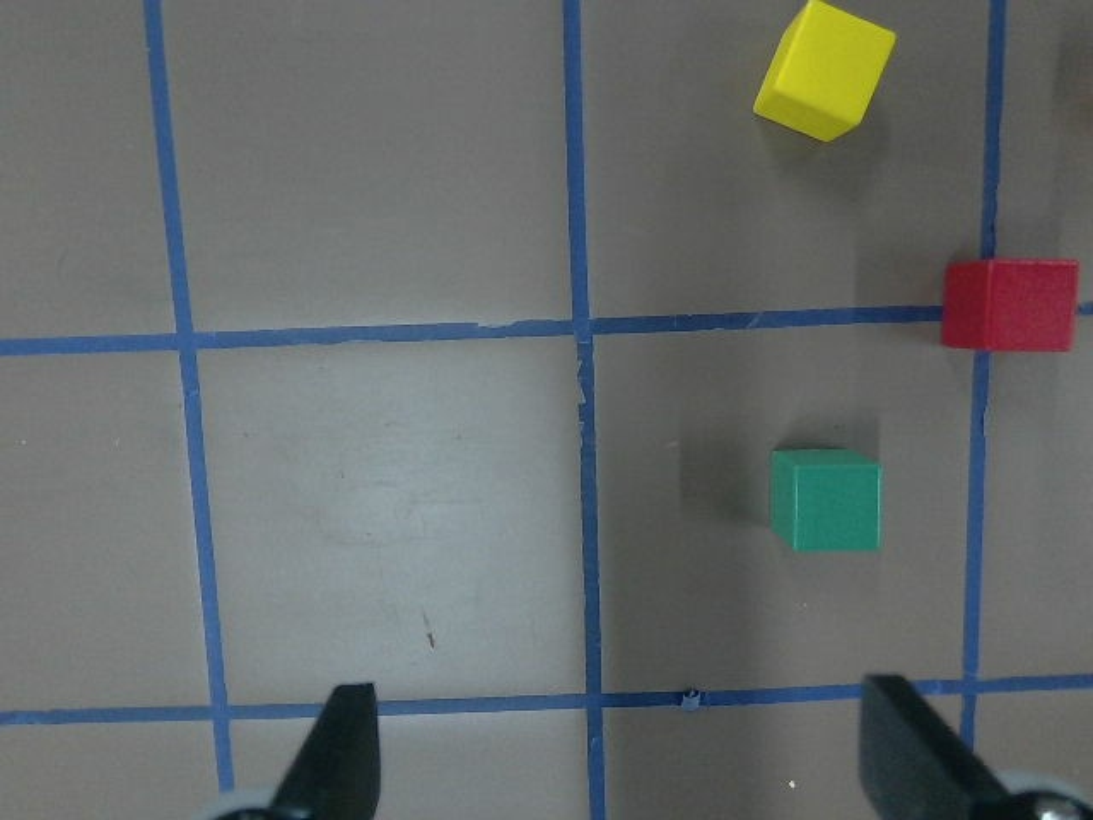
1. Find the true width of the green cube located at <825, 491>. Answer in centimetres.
Maybe 6.2 cm.
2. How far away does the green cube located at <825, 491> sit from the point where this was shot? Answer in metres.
The depth is 0.438 m.
